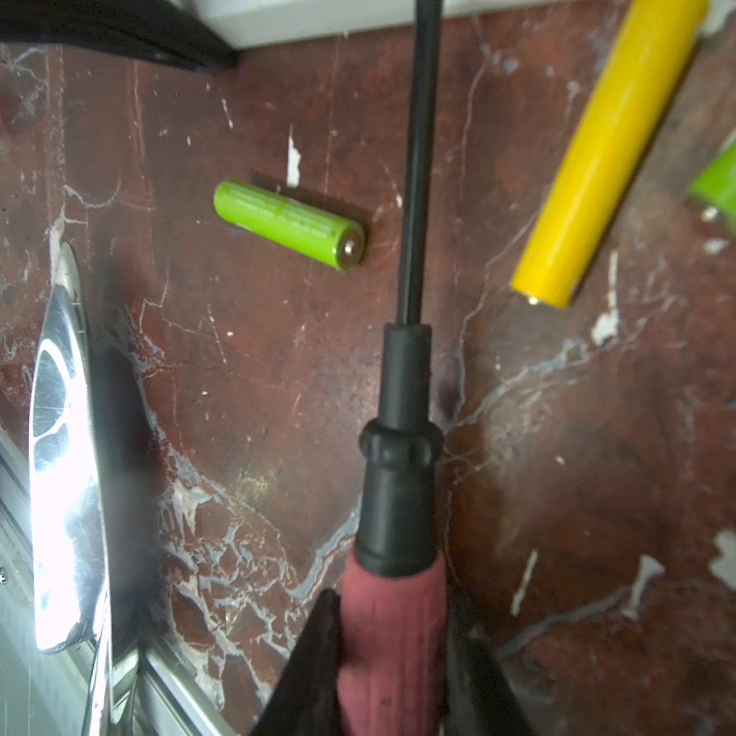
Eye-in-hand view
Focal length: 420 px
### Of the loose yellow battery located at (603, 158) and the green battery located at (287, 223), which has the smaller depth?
the loose yellow battery

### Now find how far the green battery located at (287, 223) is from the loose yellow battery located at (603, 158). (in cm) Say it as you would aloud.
six centimetres

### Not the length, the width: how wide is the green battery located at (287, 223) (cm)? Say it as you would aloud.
one centimetre

